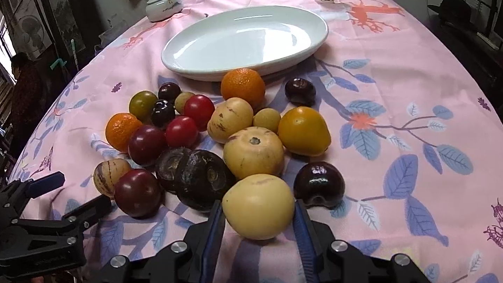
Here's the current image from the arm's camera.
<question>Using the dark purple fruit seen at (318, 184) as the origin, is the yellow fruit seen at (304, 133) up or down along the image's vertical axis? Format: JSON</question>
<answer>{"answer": "up"}</answer>
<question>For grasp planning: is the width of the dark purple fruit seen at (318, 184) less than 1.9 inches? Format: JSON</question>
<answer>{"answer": true}</answer>
